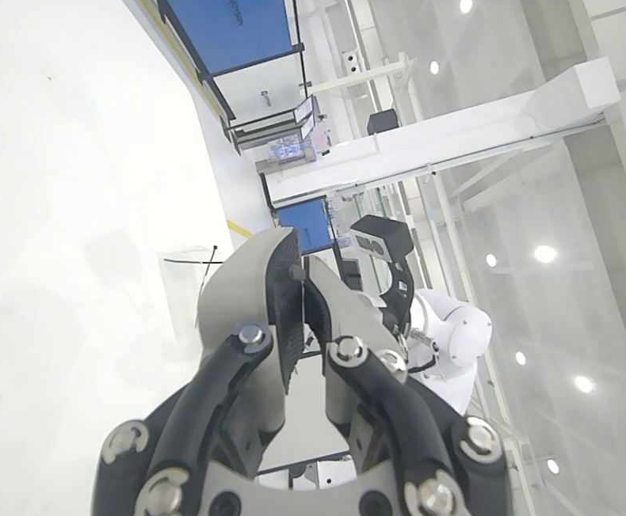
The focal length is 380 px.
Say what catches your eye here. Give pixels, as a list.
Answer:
- thin black zip tie [210, 260]

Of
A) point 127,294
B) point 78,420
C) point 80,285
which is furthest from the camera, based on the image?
point 127,294

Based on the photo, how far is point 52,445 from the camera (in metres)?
0.186

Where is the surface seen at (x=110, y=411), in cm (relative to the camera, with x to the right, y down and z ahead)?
(-13.8, 10.4, 23.8)

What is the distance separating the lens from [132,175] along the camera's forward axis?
14.20 inches

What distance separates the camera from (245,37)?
103.72 inches

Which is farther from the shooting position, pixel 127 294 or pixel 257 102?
pixel 257 102

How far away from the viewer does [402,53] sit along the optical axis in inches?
192.97

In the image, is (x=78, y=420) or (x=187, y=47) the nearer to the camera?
(x=78, y=420)

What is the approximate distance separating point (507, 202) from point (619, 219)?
1107 millimetres

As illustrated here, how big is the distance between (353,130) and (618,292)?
333.1cm

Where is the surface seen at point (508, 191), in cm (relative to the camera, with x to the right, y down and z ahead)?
(213.5, -72.8, 399.3)

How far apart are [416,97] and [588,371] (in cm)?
384.1

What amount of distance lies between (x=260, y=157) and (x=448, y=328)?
165.68 inches

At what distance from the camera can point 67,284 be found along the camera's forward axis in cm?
23.0

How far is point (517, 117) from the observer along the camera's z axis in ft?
10.596

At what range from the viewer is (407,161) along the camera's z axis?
3.538 metres

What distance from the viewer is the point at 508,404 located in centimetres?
463.6
